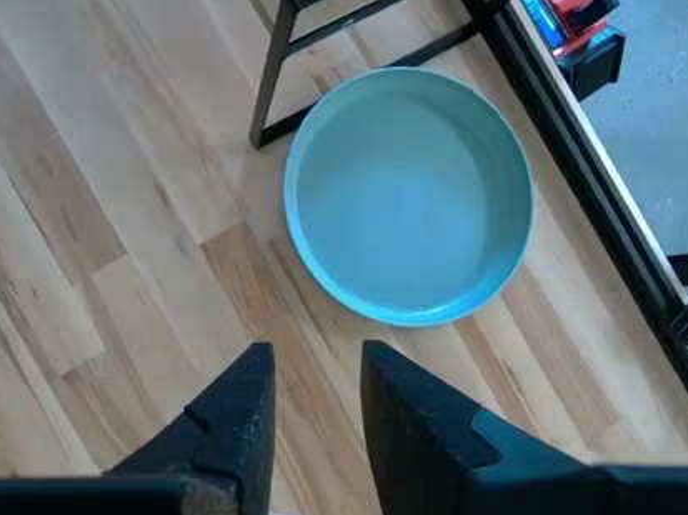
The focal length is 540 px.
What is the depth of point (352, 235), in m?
0.39
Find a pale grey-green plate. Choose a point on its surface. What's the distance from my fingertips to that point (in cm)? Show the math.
Where the fingertips would meet: pixel (322, 366), depth ≈ 10.9 cm
Pale grey-green plate: pixel (410, 195), depth ≈ 40.2 cm
Ahead = object depth - fingertip depth = 40.2 - 10.9 = 29.3 cm
Right of the fingertips ≈ 9.4 cm
Down from the fingertips ≈ -7.6 cm
Total distance = √(ahead² + right² + down²) = √(29.3² + 9.4² + (-7.6)²) = 31.7 cm
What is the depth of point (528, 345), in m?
0.41
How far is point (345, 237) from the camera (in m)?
0.39
